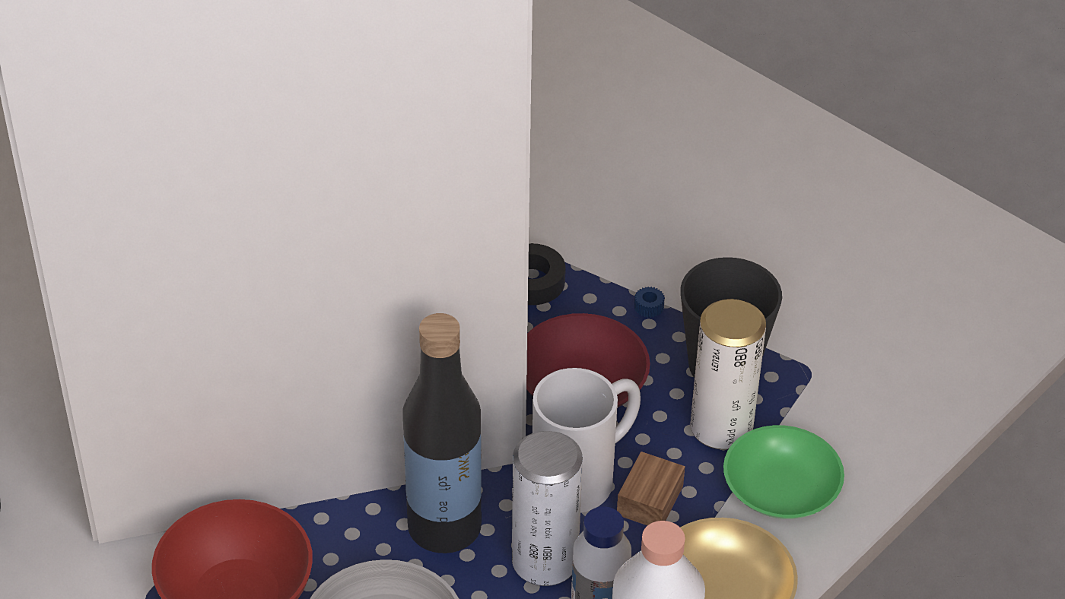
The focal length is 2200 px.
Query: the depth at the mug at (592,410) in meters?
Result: 1.80 metres
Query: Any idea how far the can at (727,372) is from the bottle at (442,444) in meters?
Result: 0.25 metres
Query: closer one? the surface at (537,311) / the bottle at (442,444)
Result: the bottle at (442,444)
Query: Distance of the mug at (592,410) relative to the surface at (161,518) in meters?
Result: 0.36 metres
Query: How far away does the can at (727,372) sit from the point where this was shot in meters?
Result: 1.77 metres
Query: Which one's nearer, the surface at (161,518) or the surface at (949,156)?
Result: the surface at (161,518)
